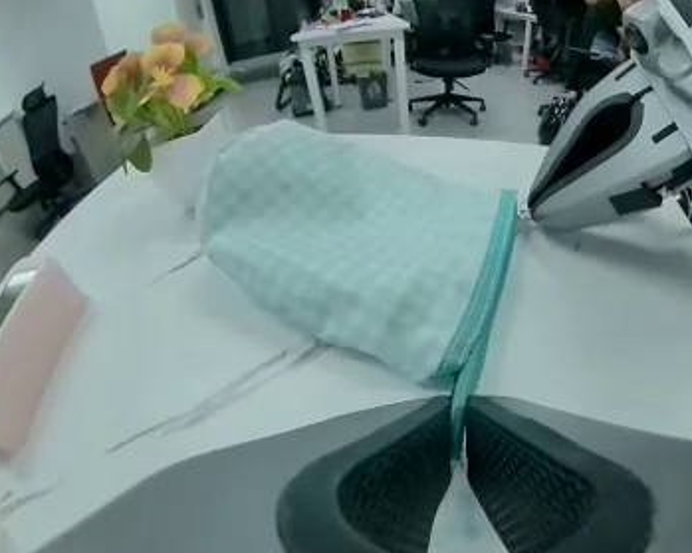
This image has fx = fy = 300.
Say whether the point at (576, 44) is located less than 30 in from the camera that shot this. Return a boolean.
false
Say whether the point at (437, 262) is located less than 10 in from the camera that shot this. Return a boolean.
true
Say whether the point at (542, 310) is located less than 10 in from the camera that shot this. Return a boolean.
true
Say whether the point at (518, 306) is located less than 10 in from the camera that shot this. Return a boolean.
true
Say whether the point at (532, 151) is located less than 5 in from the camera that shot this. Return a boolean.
false
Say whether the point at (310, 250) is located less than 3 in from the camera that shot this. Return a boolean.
false
